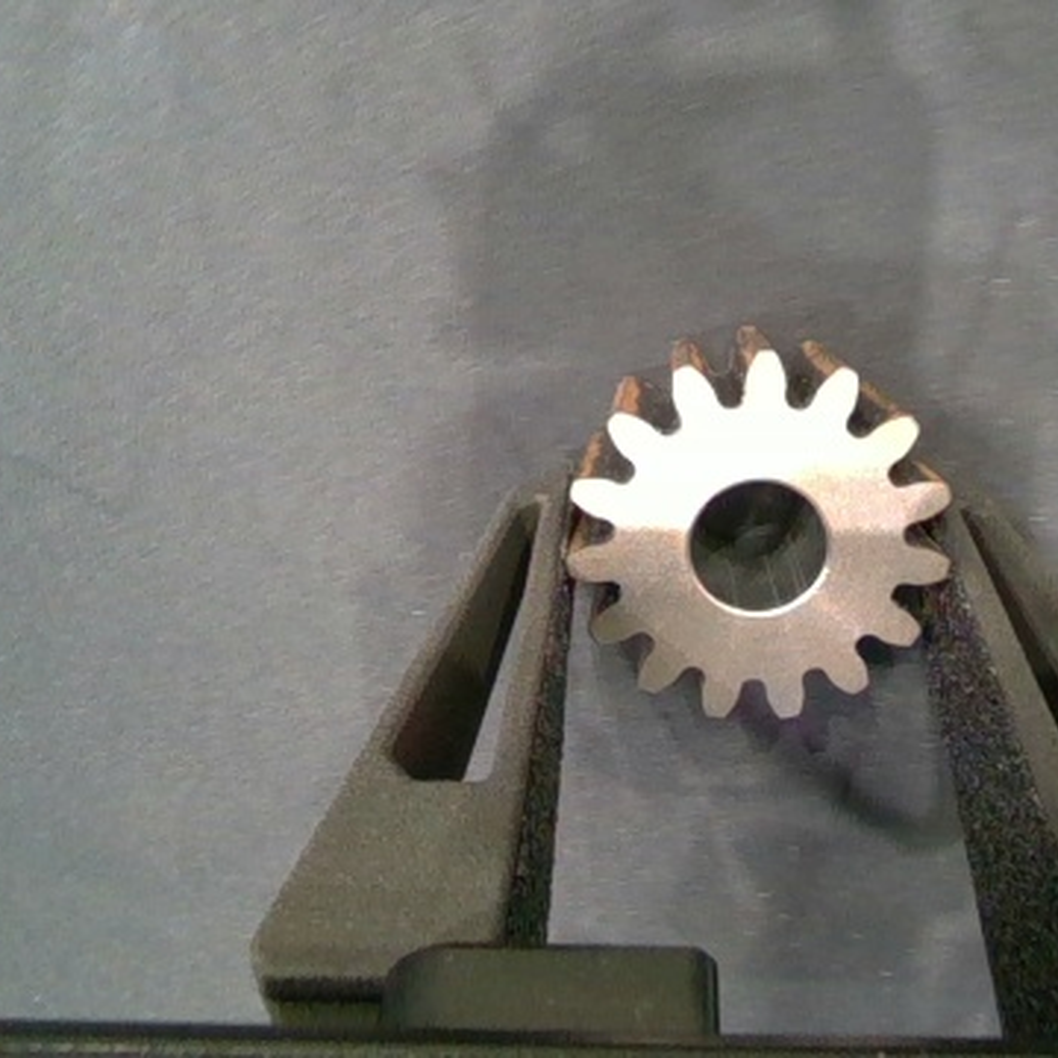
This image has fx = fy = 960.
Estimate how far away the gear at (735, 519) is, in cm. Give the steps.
True span ≈ 4.0 cm
Endpoints: (589, 450), (892, 594)
Span in pixels = √((892 - 589)² + (594 - 450)²) = 335 px
Distance = focal length × true span / span in pixels = 960 × 4.0 / 335 = 11.5 cm
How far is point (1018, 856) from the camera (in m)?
0.082
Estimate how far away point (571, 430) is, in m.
0.127
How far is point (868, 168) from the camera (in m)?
0.118
